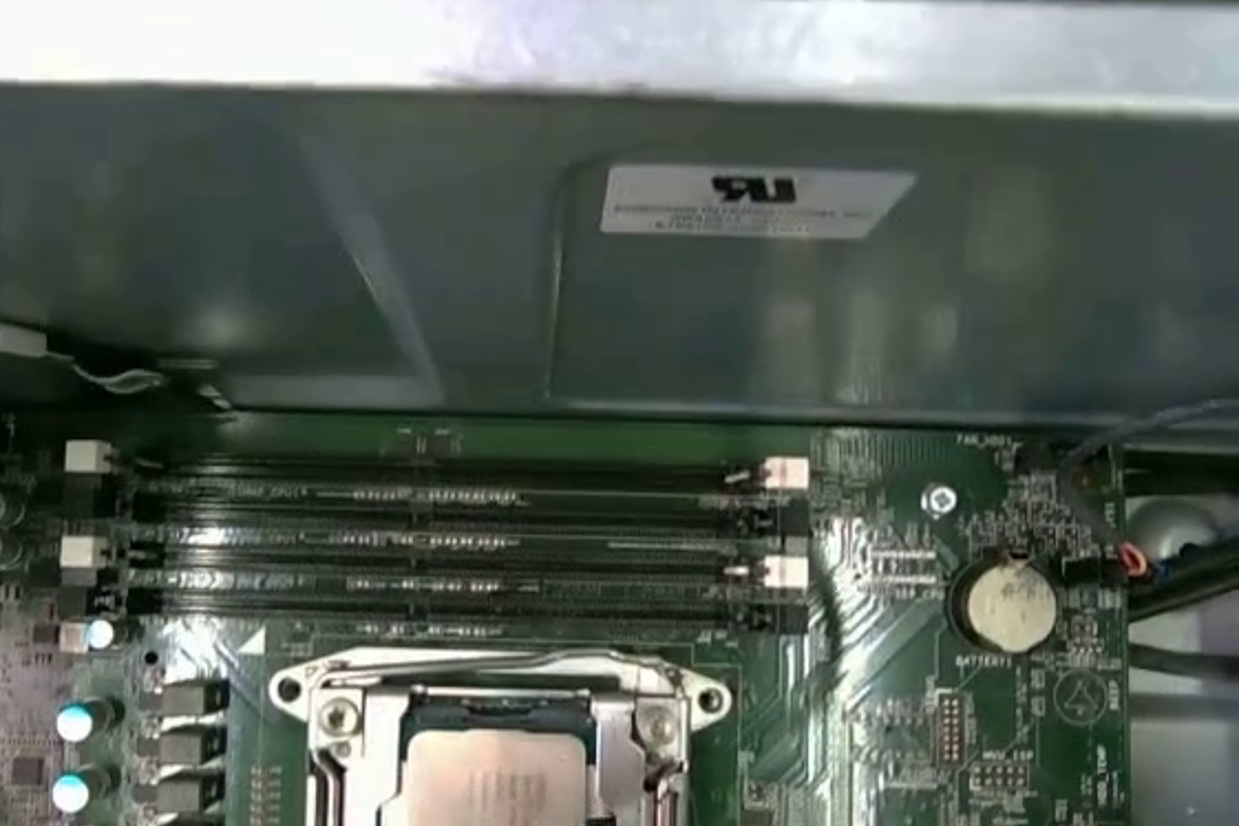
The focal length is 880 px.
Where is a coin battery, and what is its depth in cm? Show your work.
Location: (1001, 606)
Edge pixels: (966, 566), (1041, 641)
Size in the image = sqrt((1041 - 966)^2 + (641 - 566)^2) = 106 px
Actual size: about 2.3 cm
Distance = focal length * actual size / size in the image = 880 * 2.3 / 106 = 19.1 cm
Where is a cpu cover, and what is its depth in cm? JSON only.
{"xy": [339, 813], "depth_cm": 19.0}
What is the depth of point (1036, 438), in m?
0.201
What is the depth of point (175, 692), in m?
0.190
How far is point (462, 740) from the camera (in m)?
0.188
